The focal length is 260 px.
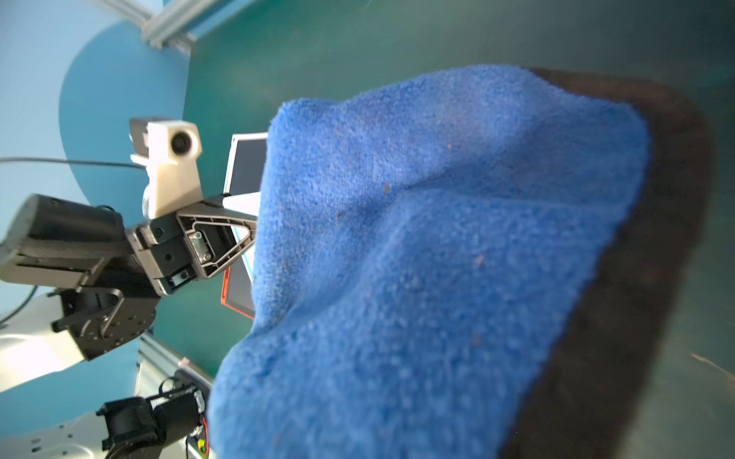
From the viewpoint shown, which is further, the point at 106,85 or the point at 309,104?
the point at 106,85

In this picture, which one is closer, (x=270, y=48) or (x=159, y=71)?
(x=270, y=48)

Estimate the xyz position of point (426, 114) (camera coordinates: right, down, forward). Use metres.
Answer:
(0.022, -0.035, 0.095)

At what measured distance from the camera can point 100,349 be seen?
0.283 metres

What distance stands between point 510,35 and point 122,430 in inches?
27.35

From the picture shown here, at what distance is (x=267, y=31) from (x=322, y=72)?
7.93 inches

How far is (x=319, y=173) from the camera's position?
3.79 inches

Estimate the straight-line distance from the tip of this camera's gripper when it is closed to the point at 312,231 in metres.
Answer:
0.051

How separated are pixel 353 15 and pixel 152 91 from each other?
1.838ft

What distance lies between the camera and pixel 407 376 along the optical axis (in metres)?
0.061

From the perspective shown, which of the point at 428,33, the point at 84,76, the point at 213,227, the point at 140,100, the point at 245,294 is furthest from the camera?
the point at 140,100

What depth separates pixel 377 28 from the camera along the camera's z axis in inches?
14.11

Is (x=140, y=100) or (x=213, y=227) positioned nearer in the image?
(x=213, y=227)

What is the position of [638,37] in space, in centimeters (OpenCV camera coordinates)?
(22.7, -14.0, 21.3)

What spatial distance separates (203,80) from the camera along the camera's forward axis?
2.064 ft

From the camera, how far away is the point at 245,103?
0.513 metres

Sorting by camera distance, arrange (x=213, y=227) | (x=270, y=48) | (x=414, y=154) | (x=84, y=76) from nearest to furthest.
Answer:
(x=414, y=154) → (x=213, y=227) → (x=270, y=48) → (x=84, y=76)

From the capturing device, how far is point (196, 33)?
0.662m

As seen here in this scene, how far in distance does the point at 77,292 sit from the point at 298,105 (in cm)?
29.9

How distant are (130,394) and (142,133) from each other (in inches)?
30.74

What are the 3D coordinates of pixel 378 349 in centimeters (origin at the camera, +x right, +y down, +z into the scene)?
(0.3, 3.1, 6.5)

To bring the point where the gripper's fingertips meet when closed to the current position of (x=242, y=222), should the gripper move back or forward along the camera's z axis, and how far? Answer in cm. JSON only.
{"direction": "forward", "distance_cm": 13.2}

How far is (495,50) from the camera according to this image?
0.895 feet

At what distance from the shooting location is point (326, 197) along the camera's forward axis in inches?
3.78

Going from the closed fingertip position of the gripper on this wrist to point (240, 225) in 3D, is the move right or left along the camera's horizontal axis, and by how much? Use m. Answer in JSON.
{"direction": "left", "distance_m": 0.113}

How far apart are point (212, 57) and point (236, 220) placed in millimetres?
587

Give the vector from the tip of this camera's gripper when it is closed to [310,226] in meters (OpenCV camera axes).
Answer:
(-0.022, -0.048, 0.001)
